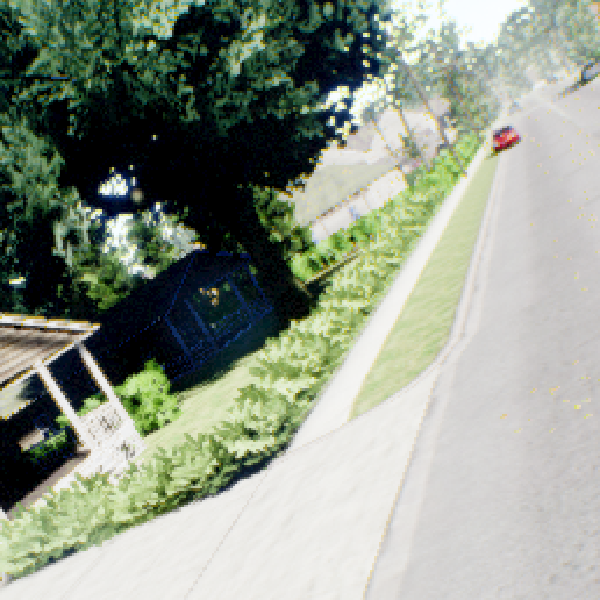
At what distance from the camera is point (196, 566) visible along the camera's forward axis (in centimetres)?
1121

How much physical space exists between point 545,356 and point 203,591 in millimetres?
6218

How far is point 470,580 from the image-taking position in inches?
278

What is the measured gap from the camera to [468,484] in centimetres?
912

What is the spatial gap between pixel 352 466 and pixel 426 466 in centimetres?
175

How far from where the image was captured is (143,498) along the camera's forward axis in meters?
15.3

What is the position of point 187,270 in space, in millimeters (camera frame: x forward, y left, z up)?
(43568, 6680, 1574)

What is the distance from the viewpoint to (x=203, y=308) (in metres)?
63.3

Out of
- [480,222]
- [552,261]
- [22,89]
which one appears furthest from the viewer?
[480,222]

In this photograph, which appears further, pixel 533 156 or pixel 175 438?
pixel 533 156

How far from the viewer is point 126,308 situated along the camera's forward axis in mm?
46211

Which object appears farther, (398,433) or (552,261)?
(552,261)

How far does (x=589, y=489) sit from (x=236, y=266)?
4195 cm

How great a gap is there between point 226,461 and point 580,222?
11234 millimetres

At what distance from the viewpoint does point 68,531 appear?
51.2 feet

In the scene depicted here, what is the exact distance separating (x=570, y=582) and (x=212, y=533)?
284 inches

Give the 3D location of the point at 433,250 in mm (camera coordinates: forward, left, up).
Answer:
(31137, -4846, 1677)

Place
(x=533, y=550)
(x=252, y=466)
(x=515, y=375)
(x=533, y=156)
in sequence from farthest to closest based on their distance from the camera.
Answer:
1. (x=533, y=156)
2. (x=252, y=466)
3. (x=515, y=375)
4. (x=533, y=550)

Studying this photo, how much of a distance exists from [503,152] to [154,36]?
43.7 meters

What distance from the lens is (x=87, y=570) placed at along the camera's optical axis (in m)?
14.3

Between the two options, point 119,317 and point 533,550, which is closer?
point 533,550

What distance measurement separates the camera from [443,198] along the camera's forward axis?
50846 millimetres

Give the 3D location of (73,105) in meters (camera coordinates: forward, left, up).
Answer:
(24.67, 7.49, 6.25)
